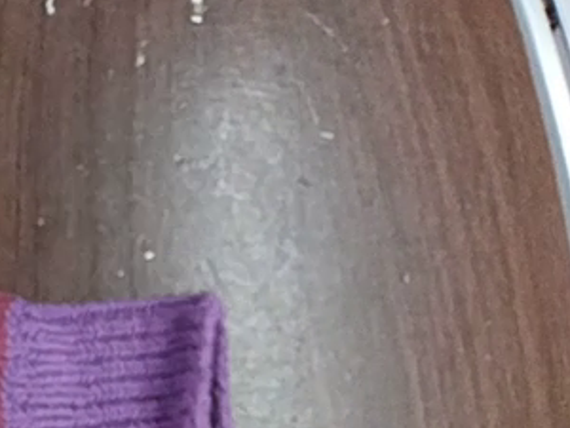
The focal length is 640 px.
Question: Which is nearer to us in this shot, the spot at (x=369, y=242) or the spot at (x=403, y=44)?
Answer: the spot at (x=369, y=242)

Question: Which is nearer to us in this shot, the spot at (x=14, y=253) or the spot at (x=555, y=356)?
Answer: the spot at (x=14, y=253)

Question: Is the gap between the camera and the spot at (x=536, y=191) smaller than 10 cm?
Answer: no

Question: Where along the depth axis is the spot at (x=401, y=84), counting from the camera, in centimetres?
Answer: ~15.8 cm

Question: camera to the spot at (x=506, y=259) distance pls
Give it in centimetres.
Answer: ~15.5 cm

